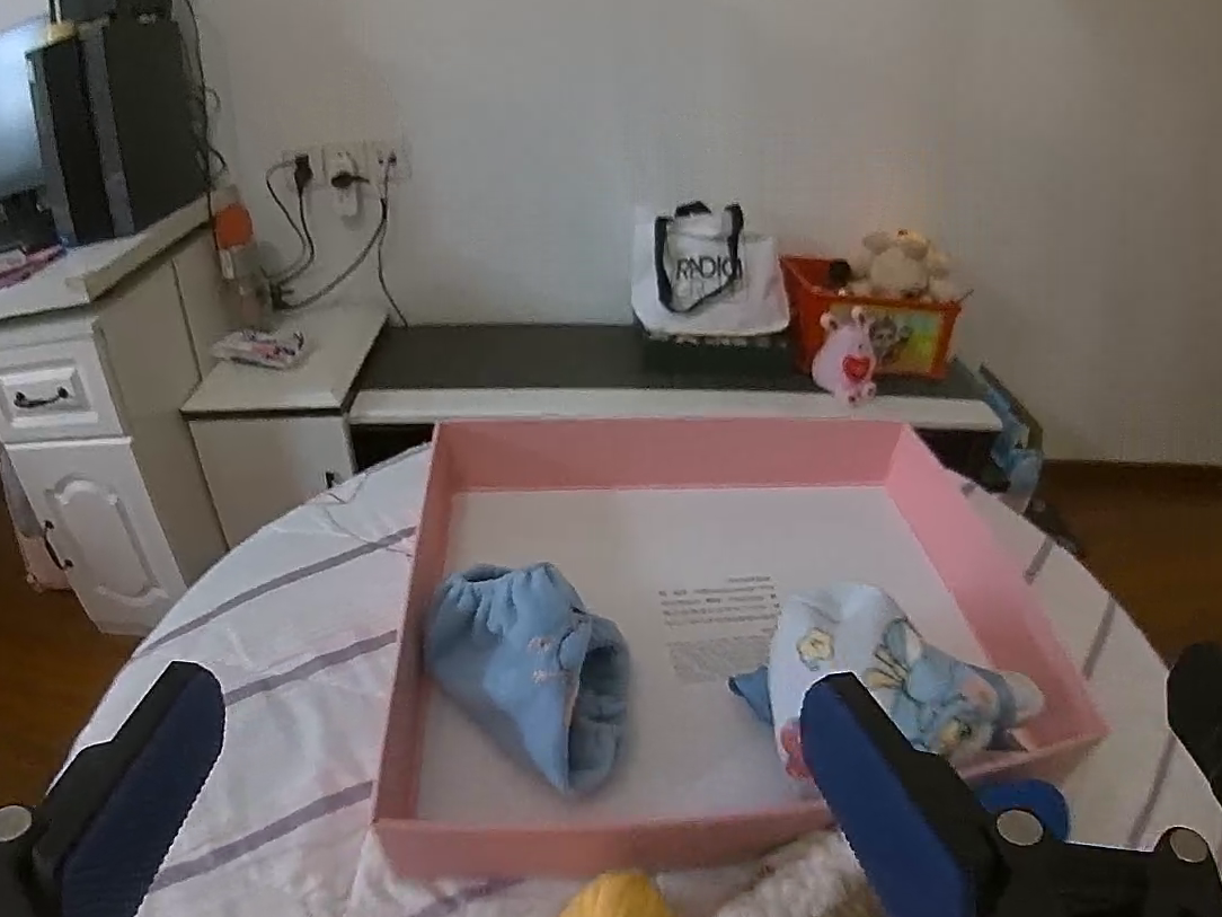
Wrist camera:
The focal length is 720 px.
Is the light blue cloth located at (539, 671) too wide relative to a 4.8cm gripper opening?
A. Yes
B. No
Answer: A
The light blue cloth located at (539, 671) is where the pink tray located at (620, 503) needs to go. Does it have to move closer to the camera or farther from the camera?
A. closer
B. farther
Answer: A
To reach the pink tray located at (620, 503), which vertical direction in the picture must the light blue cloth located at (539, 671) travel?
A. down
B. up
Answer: B
